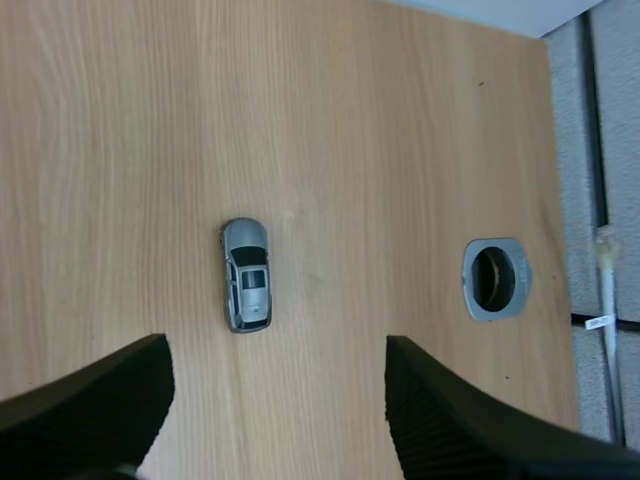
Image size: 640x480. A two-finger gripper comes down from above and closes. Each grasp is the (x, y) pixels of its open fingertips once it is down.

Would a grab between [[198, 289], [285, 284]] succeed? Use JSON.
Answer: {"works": true}

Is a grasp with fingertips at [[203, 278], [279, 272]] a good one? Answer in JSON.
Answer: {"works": true}

